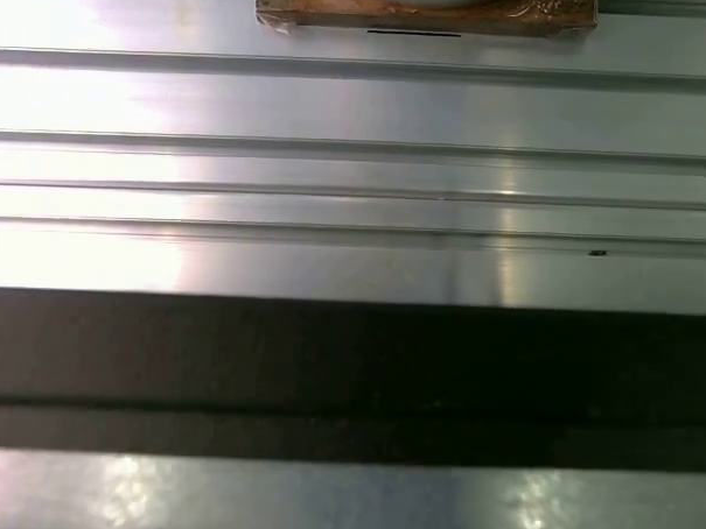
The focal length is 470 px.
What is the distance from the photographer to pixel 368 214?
0.222m

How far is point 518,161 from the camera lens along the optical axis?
22.4 cm

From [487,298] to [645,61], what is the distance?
0.139m

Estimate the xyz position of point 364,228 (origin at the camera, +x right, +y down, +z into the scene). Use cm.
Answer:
(0.5, -1.7, 22.2)

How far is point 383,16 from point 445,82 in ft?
0.135

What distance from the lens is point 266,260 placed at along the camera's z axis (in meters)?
0.219

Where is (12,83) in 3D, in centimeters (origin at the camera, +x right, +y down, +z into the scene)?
(-16.2, -8.6, 21.8)

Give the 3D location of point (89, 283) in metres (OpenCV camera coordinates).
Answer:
(-0.123, 0.009, 0.213)

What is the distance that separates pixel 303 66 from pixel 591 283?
17.1 centimetres

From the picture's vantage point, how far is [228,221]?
0.722 feet

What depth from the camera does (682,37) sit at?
0.226 meters

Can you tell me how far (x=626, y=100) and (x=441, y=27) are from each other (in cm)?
9.6

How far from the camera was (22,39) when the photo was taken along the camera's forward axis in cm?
21.7

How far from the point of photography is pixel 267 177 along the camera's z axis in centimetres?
22.1

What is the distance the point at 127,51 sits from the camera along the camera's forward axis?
0.218m

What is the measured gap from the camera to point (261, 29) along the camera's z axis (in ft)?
0.721

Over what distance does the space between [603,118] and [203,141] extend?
193 mm

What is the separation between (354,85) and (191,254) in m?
0.111
